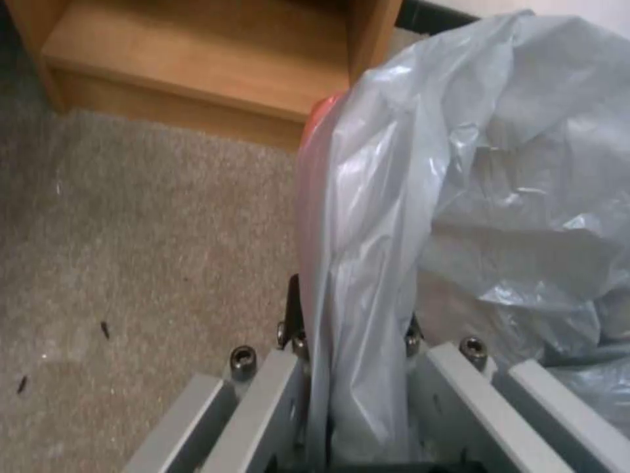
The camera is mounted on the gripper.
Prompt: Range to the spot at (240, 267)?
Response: Roughly 38.8 centimetres.

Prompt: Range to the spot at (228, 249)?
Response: Roughly 39.4 centimetres.

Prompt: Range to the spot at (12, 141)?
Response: Roughly 38.2 centimetres.

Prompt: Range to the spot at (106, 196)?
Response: Roughly 38.5 centimetres.

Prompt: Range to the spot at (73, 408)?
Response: Roughly 29.7 centimetres.

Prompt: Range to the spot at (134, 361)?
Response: Roughly 32.4 centimetres.

